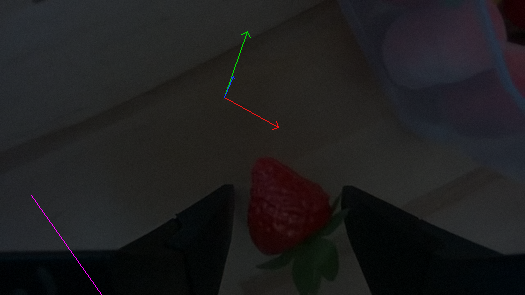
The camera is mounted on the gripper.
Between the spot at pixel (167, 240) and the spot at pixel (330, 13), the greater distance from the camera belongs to the spot at pixel (330, 13).
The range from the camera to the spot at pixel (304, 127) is 112 millimeters.
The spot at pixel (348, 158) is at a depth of 120 millimeters.
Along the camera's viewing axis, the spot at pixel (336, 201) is 123 millimeters out.
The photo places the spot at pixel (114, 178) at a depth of 105 millimeters.
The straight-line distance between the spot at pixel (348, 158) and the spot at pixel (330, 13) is 61 millimeters.
